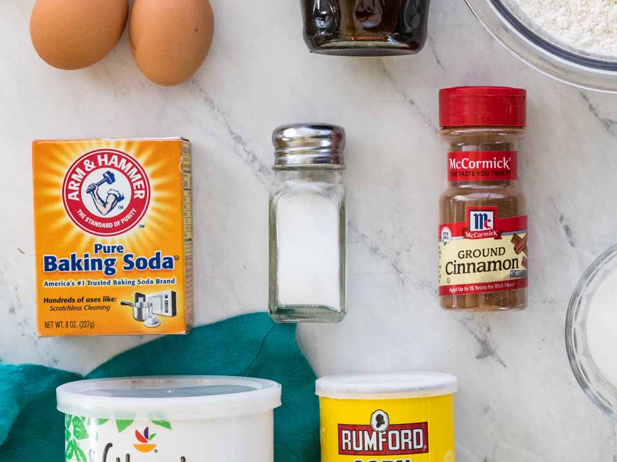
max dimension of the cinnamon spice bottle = 110 millimetres.
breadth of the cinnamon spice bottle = 41 millimetres.
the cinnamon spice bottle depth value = 651 millimetres.
